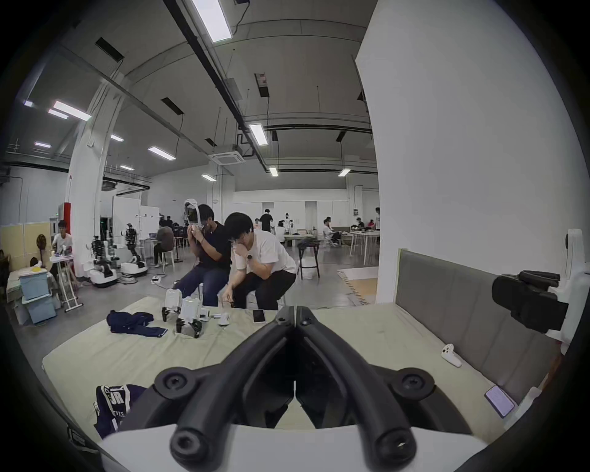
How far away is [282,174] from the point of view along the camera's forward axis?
8.52 metres

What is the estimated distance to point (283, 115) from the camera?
5527 millimetres

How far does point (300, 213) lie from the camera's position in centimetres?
856.0

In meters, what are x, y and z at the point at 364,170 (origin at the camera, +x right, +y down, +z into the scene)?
(3.820, -3.618, 8.680)

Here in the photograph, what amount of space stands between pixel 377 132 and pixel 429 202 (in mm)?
936

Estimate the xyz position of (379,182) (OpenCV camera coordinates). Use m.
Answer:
(0.777, -0.499, 1.442)

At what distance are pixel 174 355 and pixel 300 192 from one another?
8499mm

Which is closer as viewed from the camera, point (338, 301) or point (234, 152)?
point (338, 301)

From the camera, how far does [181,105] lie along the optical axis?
158.61 inches

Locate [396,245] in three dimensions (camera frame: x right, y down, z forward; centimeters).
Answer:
(77.9, 7.0, 120.1)

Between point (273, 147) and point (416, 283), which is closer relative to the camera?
point (416, 283)

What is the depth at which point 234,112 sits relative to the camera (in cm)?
319.4

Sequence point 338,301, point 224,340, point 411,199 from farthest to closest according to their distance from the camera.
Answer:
point 338,301 → point 411,199 → point 224,340

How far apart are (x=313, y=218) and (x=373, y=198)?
11.837ft

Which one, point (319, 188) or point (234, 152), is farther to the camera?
point (319, 188)

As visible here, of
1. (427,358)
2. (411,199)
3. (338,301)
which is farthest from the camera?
(338,301)

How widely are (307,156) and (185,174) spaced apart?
7010 millimetres

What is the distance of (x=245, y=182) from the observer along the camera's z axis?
8.48 m

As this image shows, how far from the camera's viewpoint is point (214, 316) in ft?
3.01

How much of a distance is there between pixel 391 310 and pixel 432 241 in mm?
500

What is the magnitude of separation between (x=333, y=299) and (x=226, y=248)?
5.068ft

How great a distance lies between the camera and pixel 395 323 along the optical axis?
79.1 cm

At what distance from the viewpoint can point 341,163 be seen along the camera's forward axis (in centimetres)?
885.2
